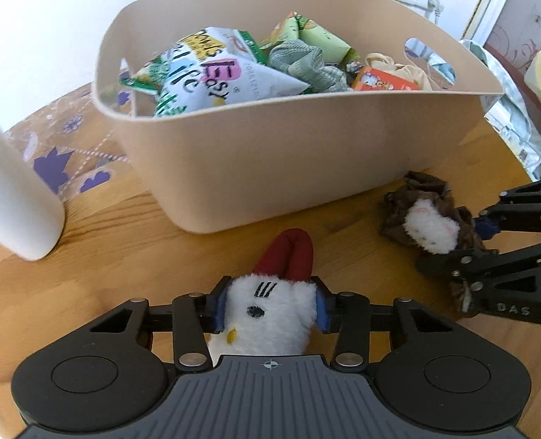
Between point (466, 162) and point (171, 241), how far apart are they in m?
0.38

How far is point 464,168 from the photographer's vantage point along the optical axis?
283 mm

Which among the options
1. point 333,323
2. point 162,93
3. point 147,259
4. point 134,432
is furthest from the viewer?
point 147,259

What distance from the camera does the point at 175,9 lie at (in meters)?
0.17

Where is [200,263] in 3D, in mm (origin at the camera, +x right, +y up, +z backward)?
(-50, -31, -182)

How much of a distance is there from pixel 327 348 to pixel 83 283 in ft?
0.61

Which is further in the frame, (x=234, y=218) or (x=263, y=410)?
(x=234, y=218)

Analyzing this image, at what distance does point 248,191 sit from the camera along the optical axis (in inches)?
5.56

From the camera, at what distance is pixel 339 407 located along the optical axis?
44mm

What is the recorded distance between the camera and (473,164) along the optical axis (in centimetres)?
29.5

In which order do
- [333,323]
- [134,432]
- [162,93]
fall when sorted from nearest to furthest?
[134,432] < [333,323] < [162,93]

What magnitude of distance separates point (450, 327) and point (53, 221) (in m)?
0.27

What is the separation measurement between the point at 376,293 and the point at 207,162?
0.503 ft

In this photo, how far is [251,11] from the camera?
0.19m

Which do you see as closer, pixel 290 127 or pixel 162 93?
pixel 290 127

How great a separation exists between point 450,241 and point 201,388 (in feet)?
0.62

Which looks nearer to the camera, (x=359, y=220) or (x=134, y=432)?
(x=134, y=432)

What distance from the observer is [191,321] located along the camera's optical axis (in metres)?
0.08

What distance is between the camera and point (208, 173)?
0.373ft

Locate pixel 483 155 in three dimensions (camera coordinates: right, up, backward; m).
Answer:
(0.349, 0.108, -0.319)

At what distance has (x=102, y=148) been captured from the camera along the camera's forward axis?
0.23m

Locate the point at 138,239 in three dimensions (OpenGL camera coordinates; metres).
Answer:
(-0.102, -0.015, -0.185)

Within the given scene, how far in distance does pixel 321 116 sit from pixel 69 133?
0.31m
